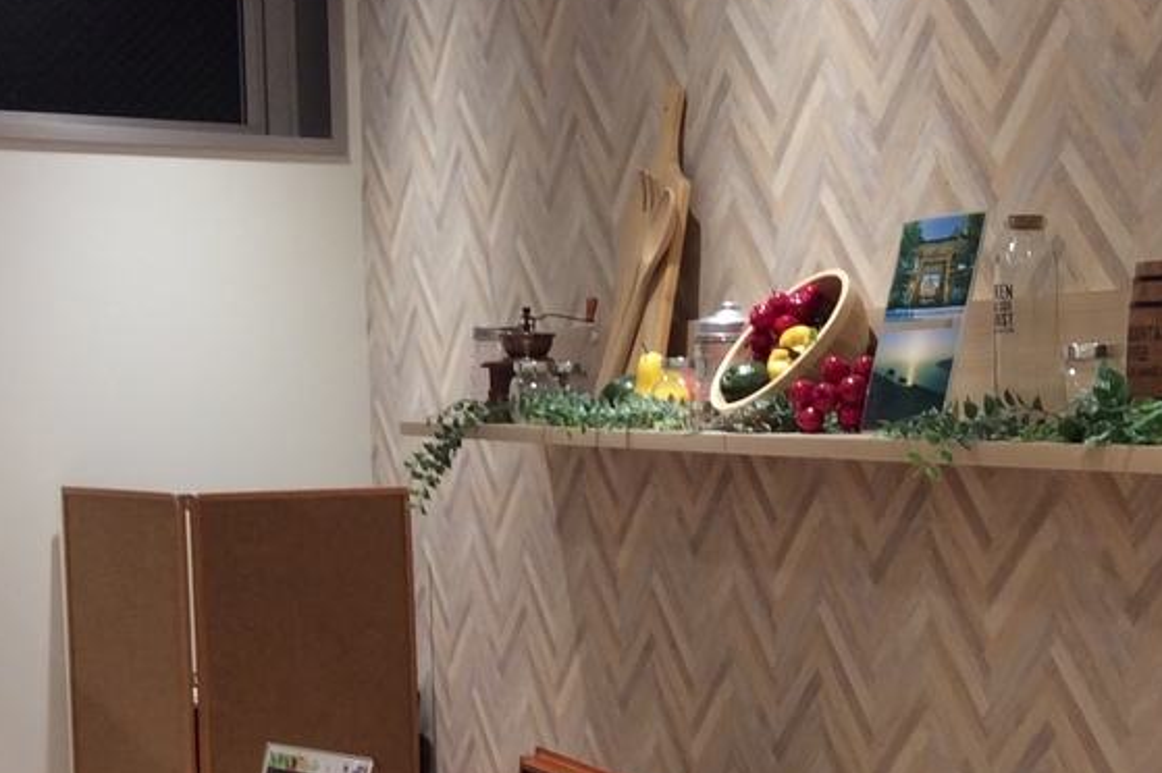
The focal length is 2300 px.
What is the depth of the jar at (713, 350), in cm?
270.9
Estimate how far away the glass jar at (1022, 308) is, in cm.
220.4
